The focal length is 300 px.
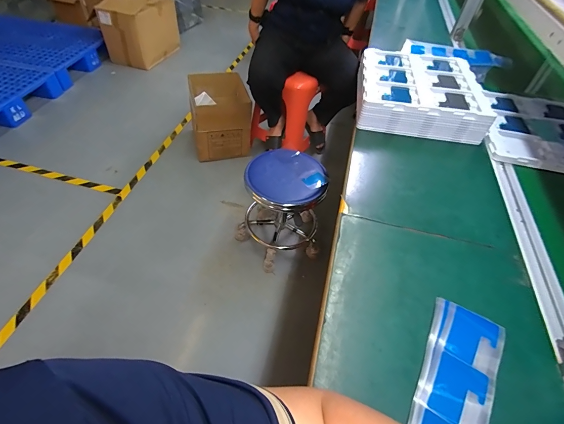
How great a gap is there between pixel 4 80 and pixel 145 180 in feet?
3.72

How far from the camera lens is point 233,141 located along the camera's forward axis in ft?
5.36

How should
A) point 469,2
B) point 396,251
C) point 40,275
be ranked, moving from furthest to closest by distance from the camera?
1. point 40,275
2. point 469,2
3. point 396,251

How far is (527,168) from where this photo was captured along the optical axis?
663 mm

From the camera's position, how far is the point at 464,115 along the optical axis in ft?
2.23

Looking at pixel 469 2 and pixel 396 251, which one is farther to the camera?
pixel 469 2

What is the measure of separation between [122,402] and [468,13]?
1429mm

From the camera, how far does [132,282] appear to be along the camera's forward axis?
121.4 centimetres

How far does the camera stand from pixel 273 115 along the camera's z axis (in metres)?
1.53

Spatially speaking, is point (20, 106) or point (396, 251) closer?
point (396, 251)

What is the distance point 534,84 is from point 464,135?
0.77m

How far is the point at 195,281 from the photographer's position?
1.25 metres

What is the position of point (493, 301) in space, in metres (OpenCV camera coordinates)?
(0.305, 0.130, 0.456)

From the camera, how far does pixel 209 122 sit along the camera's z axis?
1.53 m

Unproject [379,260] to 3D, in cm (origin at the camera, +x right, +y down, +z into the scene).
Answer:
(15.2, 7.7, 48.9)

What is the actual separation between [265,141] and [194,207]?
53.4cm

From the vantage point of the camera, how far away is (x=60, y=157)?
155.1cm

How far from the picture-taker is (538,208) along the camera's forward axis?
60.8 cm

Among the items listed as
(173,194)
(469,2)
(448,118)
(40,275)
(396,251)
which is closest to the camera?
(396,251)

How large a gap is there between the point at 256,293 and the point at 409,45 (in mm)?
990

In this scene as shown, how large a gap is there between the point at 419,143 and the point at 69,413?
78.7 centimetres

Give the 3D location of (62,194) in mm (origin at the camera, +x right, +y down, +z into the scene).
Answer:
(-1043, -84, 1383)
